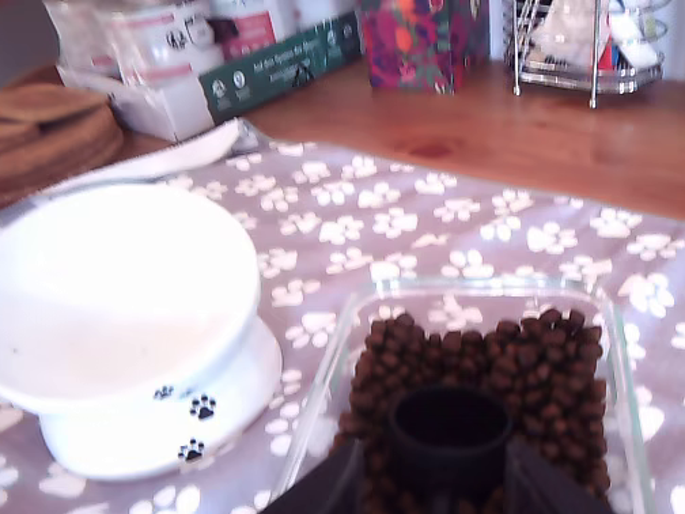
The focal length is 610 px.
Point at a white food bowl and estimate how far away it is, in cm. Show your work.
Pixel: (121, 288)
Endpoints: (87, 190), (158, 472)
Size in pixels = √((158 − 87)² + (472 − 190)²) = 291 px
Real size ≈ 15.0 cm
Distance from the camera = focal length × real size ÷ size in pixels = 610 × 15.0 ÷ 291 = 31.4 cm
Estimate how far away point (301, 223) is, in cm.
45.1
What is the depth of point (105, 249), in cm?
32.5
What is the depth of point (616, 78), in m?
0.55
